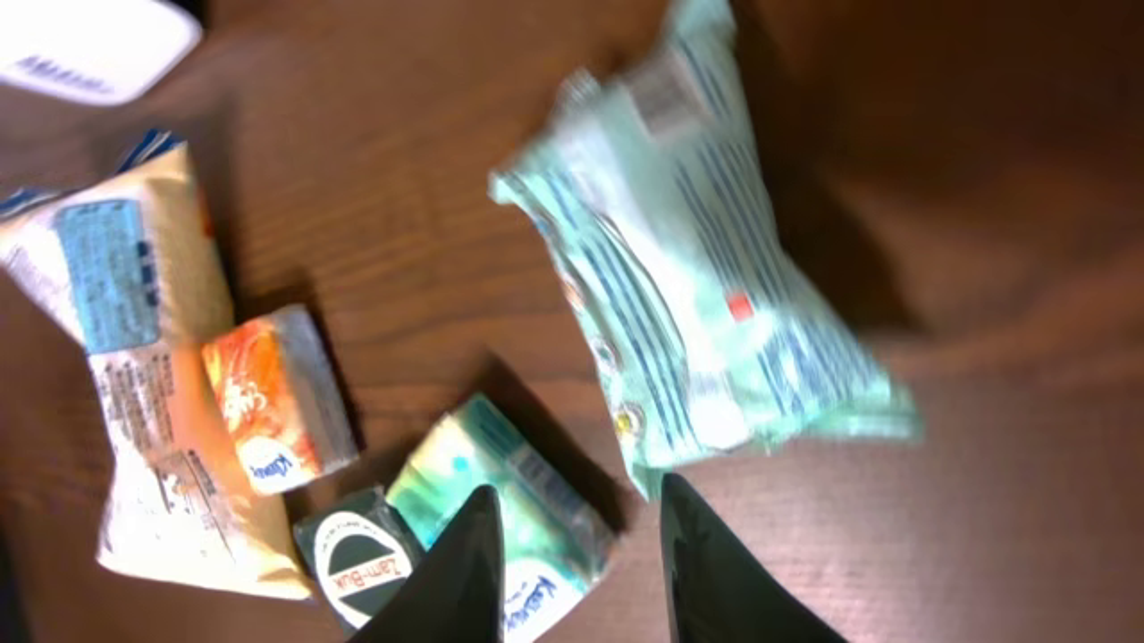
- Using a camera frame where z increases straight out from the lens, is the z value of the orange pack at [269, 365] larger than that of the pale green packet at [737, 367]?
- Yes.
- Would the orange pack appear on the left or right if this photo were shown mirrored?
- Right.
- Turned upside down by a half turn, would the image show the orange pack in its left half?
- No.
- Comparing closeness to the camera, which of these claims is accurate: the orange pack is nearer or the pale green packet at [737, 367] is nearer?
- The pale green packet is nearer.
